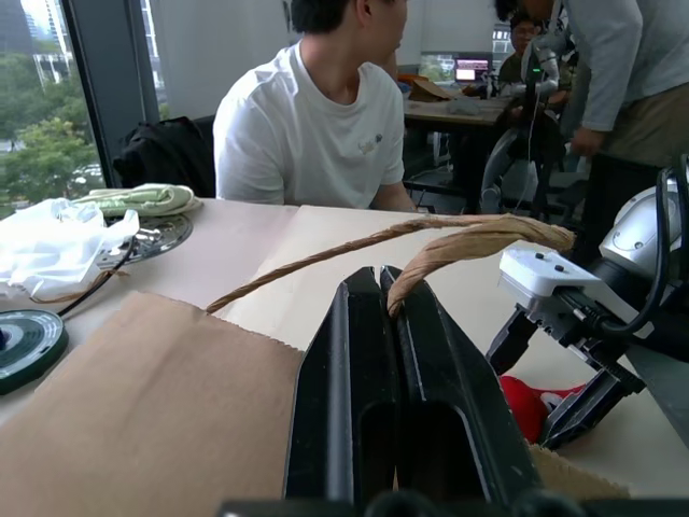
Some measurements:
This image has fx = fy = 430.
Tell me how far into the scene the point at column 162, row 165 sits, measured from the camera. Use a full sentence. The distance from the camera to the point at column 162, row 165 is 33.9 in.
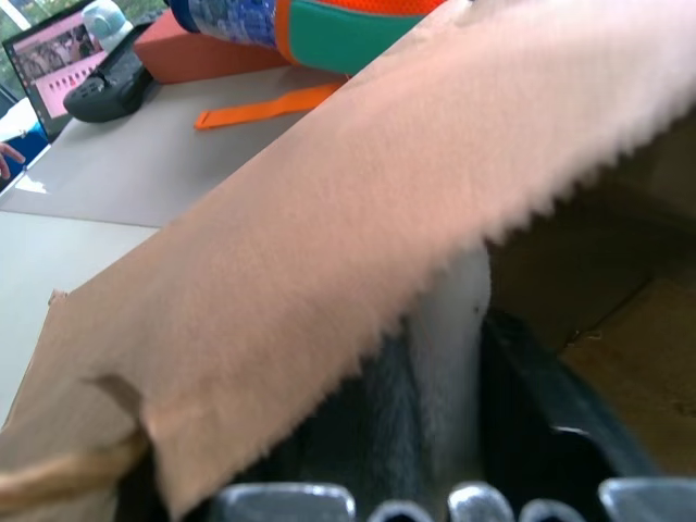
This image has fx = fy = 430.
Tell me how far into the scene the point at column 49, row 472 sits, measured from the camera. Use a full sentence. The distance from the camera to the point at column 49, row 472 is 2.6 in.
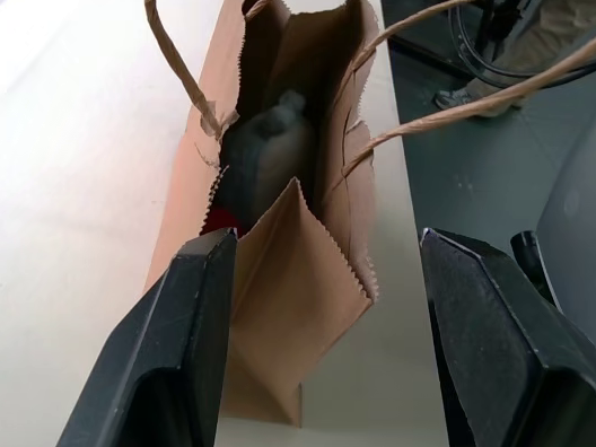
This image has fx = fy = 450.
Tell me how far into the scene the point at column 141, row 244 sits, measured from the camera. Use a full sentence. The distance from the camera to the point at column 141, row 244 is 10.7 in.
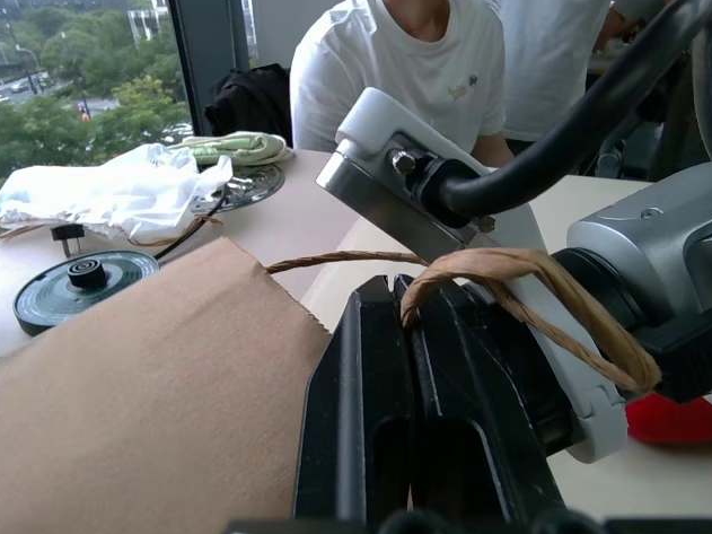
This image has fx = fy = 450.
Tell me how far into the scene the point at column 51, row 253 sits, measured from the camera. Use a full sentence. The distance from the camera to the point at column 51, row 253 is 17.7 in.
